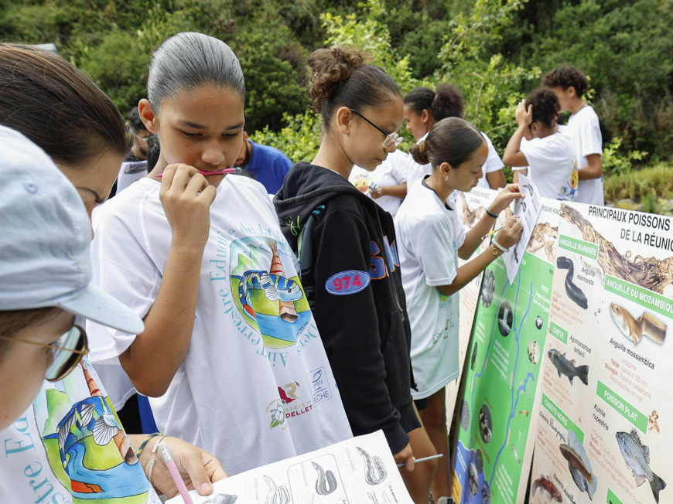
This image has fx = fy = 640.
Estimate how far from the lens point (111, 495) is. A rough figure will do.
about 73 centimetres

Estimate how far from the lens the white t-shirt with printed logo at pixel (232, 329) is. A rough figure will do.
about 101 centimetres

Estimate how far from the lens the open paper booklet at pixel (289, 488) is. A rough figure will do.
about 86 centimetres

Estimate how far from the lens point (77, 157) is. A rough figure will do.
about 83 centimetres

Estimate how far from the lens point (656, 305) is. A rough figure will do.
about 108 centimetres

